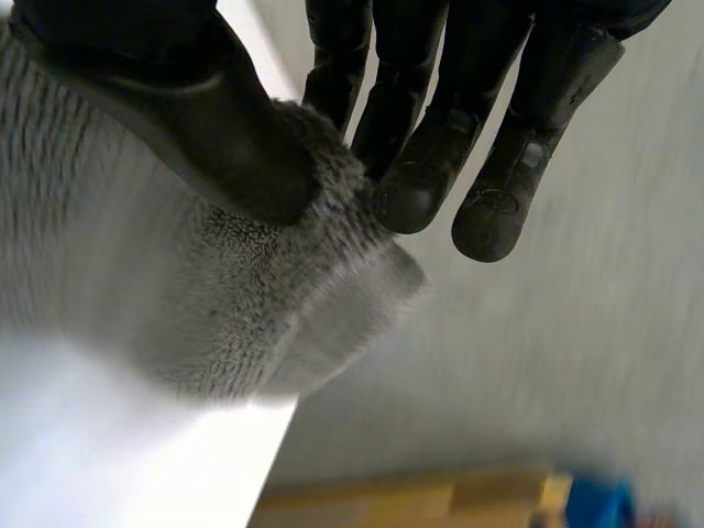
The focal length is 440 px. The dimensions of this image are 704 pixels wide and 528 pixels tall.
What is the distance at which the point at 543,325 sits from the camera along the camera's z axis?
69.4 cm

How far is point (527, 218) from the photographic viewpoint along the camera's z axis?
625 millimetres

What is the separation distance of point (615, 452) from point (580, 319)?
0.294 meters

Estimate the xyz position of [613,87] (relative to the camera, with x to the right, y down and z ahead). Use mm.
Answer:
(326, -213, 527)

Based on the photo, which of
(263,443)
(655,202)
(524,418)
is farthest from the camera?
(524,418)

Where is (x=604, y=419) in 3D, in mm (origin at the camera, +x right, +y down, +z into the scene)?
(445, 276, 745)

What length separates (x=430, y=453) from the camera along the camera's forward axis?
880 mm

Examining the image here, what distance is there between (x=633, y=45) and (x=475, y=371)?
20.87 inches

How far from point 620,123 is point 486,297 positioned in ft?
1.001

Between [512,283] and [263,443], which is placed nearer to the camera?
[263,443]

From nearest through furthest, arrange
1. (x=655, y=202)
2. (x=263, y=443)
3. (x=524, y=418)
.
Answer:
(x=263, y=443) < (x=655, y=202) < (x=524, y=418)

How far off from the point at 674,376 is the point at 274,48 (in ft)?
2.570

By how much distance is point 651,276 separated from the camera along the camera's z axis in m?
0.621

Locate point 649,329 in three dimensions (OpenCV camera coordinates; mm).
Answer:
(461, 106, 657)

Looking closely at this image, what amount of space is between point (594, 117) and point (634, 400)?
47.9cm

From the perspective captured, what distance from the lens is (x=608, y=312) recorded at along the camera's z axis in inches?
26.02

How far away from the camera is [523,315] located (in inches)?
27.38

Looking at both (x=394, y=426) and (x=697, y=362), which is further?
(x=394, y=426)

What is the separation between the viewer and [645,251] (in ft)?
1.994

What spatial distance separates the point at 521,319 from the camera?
0.700 m

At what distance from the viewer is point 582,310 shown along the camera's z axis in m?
0.669

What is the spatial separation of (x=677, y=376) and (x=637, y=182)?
33.6cm

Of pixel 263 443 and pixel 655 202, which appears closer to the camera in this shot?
pixel 263 443
